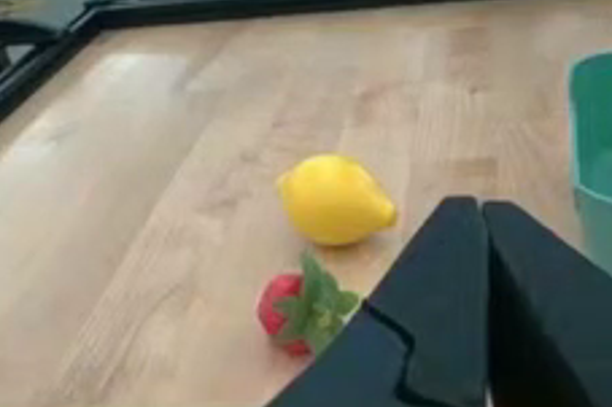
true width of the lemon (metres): 0.042
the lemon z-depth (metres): 0.410
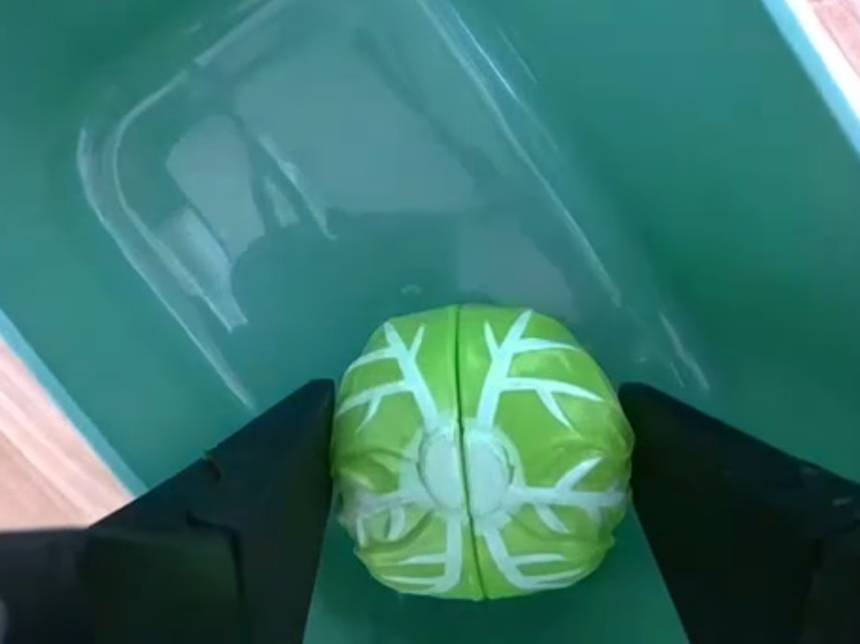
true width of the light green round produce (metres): 0.045
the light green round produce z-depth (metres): 0.088
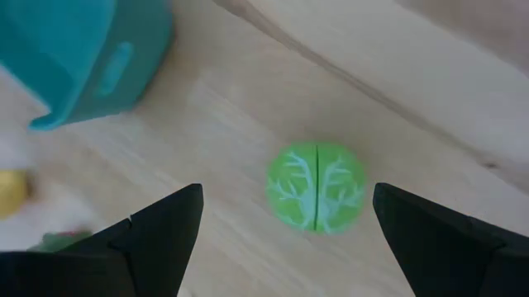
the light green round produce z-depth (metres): 0.117
